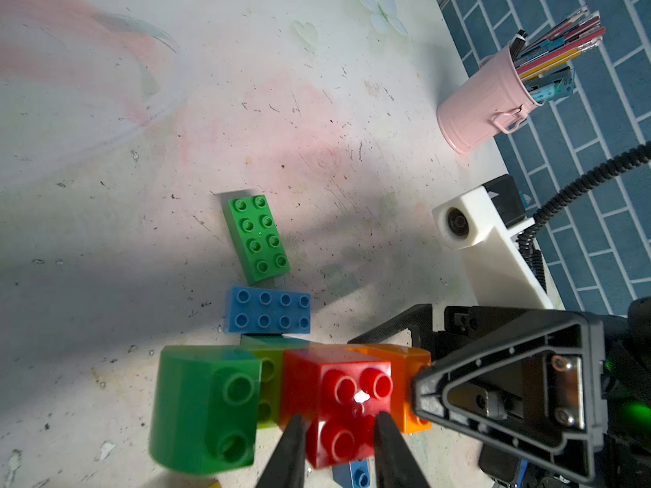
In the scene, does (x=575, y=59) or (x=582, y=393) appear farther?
(x=575, y=59)

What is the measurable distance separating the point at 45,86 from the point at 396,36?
447 millimetres

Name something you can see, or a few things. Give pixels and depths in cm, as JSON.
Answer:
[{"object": "rounded green brick", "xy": [203, 405], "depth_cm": 8.0}, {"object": "blue oblong brick", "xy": [268, 310], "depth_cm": 20.7}, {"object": "red brick", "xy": [339, 401], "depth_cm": 8.9}]

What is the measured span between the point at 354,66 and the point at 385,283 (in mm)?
275

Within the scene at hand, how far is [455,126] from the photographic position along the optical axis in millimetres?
433

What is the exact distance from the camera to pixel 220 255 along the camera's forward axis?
223 millimetres

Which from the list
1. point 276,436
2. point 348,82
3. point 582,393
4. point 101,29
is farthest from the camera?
point 348,82

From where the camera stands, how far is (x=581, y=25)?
13.74 inches

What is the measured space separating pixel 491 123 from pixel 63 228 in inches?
19.45

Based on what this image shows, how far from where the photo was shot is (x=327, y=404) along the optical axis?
8.7 centimetres

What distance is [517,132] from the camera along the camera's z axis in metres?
0.57

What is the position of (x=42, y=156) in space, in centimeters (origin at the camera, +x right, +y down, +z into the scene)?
(-17.9, -5.2, 18.8)

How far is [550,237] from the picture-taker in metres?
0.56

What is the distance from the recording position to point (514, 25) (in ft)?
1.78

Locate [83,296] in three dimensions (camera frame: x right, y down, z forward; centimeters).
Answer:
(-15.0, 3.1, 17.6)

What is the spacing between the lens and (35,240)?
0.17 meters

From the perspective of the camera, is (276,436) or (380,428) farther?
(276,436)

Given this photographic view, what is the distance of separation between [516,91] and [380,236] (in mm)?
266
